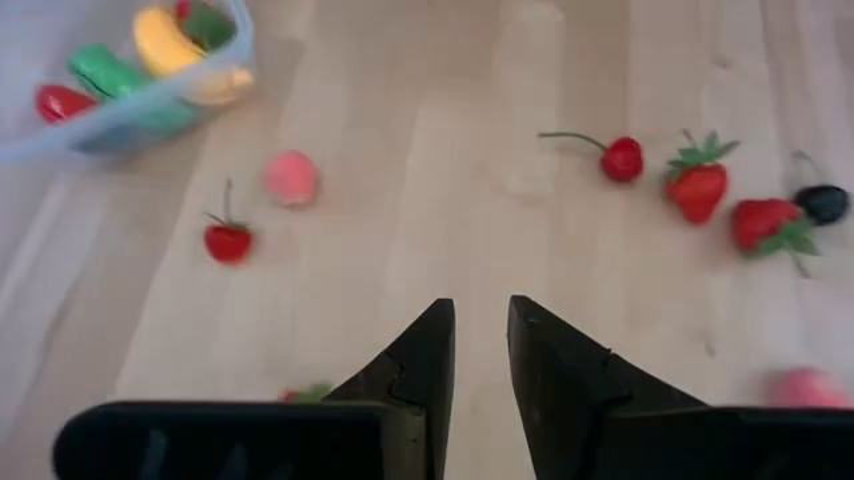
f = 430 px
Operator: If the gripper stays where it is, which is farther from its fingertips, the yellow banana or the small red cherry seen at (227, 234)?
Robot: the yellow banana
Operator: Relative to the strawberry seen at (698, 182), is the yellow banana on the left or the right in the image?
Robot: left
Operator: fingertips past the strawberry seen at (698, 182) after moving the gripper 8 centimeters forward? (Y/N)
Robot: N
